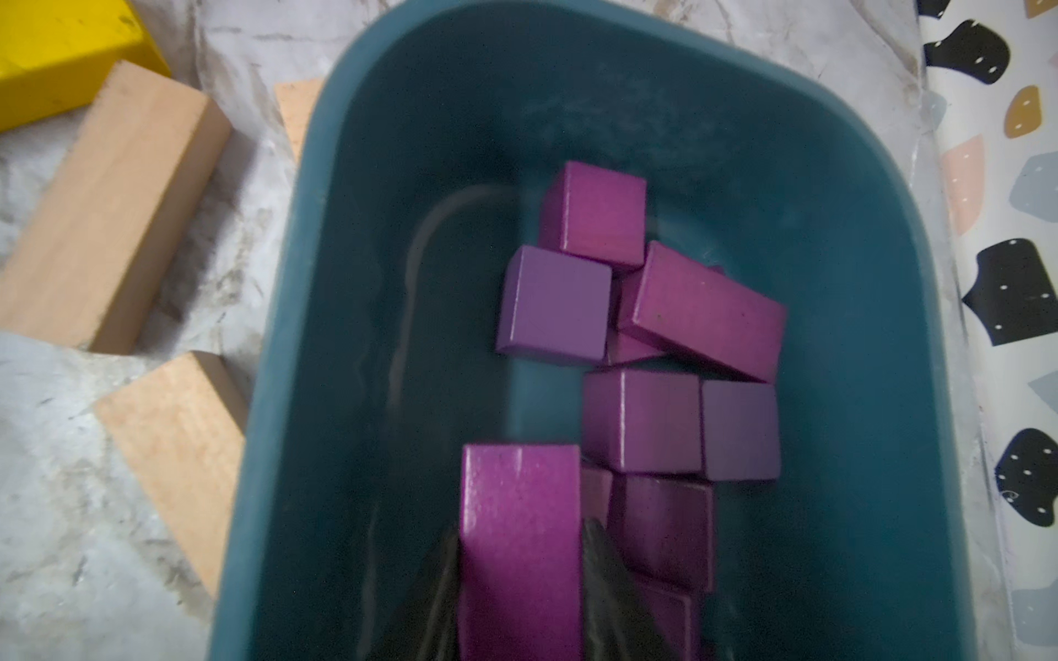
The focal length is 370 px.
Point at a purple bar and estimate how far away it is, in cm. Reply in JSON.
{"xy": [689, 310], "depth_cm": 12.5}
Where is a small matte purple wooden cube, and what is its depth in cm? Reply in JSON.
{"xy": [519, 513], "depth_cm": 8.7}
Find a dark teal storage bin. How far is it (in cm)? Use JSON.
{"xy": [471, 92], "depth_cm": 9.9}
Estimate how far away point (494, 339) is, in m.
0.134
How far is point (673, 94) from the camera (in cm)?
10.4
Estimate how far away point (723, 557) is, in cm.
14.3
